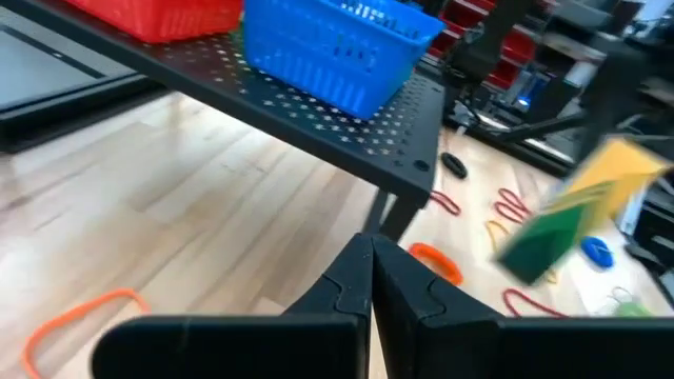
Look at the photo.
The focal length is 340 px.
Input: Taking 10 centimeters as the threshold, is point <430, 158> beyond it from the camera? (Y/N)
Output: Y
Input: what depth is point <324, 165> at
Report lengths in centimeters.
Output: Approximately 41.9 centimeters.
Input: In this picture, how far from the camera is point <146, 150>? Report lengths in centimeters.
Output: Looks like 33.3 centimeters.
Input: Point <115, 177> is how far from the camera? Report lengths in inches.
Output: It's about 11.5 inches away.
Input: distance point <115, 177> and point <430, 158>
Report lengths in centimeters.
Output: Best guess: 26.3 centimeters.
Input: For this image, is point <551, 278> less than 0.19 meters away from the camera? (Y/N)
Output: N
